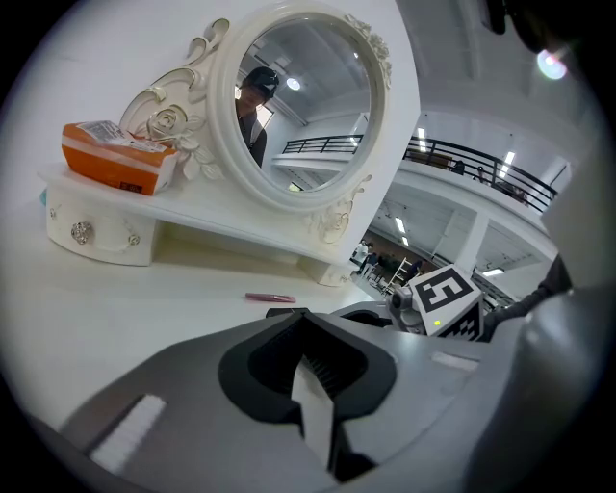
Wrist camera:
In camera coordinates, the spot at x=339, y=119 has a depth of 371.0 cm.
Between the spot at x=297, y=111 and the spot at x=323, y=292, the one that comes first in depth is the spot at x=323, y=292.
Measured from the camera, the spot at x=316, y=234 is 47.4 cm away.
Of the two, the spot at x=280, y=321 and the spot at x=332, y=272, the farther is the spot at x=332, y=272.
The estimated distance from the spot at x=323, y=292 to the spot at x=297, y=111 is 635.0 cm.
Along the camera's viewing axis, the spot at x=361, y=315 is 18.3 cm out.
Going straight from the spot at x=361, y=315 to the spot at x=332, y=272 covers 23.8 cm.
